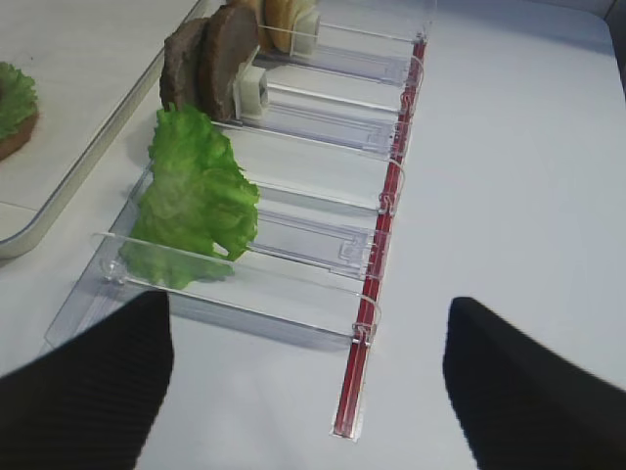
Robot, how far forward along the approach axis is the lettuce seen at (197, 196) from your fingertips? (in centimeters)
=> About 16.8 centimeters.
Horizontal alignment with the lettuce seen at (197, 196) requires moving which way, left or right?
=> The answer is left.
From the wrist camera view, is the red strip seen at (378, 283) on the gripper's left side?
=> No
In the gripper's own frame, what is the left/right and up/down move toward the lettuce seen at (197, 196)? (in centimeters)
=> Move 7.0 centimeters to the left and 2.4 centimeters down.
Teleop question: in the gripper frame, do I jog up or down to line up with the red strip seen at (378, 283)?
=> It's down in the gripper's frame.
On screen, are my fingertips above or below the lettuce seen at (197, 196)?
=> In the photo, the fingertips are below the lettuce seen at (197, 196).
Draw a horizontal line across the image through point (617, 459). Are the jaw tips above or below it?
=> The jaw tips appear above point (617, 459) in the image.
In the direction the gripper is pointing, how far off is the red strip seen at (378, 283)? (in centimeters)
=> About 18.2 centimeters along the axis.
